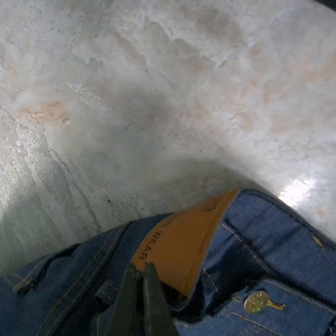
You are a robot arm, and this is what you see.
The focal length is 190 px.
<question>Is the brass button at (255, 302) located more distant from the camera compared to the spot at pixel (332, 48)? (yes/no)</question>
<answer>yes</answer>
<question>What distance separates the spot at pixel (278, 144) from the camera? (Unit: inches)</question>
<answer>about 5.8 in</answer>
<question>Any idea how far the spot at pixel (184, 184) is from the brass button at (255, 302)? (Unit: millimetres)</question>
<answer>about 106 mm</answer>
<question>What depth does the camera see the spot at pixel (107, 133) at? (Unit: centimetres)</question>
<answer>about 15.8 cm</answer>
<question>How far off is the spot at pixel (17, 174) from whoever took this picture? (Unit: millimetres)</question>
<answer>about 179 mm</answer>
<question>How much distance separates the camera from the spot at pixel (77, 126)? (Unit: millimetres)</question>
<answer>about 159 mm</answer>
